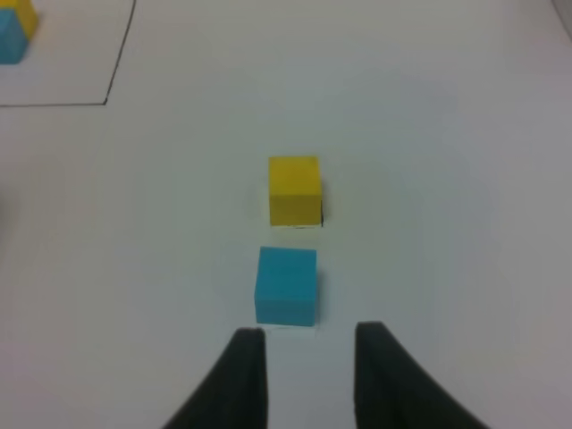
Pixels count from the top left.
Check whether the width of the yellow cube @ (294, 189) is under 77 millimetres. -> yes
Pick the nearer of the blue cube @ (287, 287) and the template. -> the blue cube
